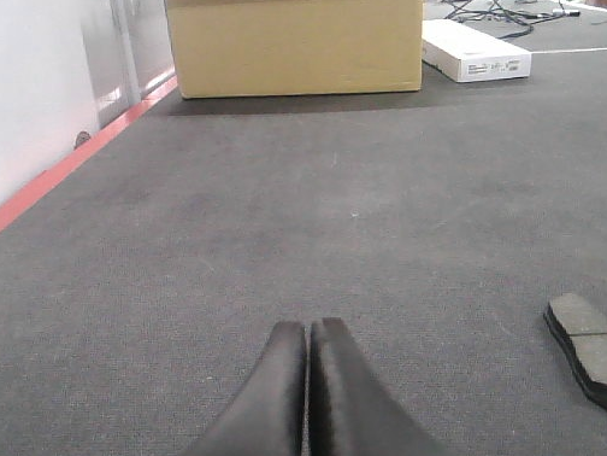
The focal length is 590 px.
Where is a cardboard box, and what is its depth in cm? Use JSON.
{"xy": [314, 19], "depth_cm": 106.4}
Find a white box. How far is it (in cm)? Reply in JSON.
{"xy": [464, 53], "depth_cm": 116.7}
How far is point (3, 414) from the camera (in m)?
0.370
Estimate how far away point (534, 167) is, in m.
0.702
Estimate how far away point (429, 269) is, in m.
0.497
